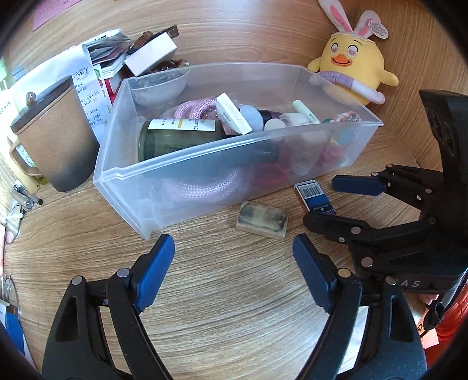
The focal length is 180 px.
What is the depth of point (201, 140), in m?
0.101
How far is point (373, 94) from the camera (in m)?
0.218
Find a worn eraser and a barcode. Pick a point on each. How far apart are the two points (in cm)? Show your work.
Worn eraser: pixel (262, 220), depth ≈ 13.6 cm
Barcode: pixel (310, 190), depth ≈ 16.3 cm
Offset in the image plane ≈ 5.7 cm
Depth offset = 16.3 - 13.6 = 2.7 cm
Distance = √(offset in the image plane² + depth offset²) = √(5.7² + 2.7²) = 6.3 cm
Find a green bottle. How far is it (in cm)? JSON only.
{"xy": [178, 139], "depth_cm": 9.8}
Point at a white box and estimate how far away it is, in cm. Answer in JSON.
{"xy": [151, 53], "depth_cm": 17.4}
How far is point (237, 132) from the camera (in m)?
0.097
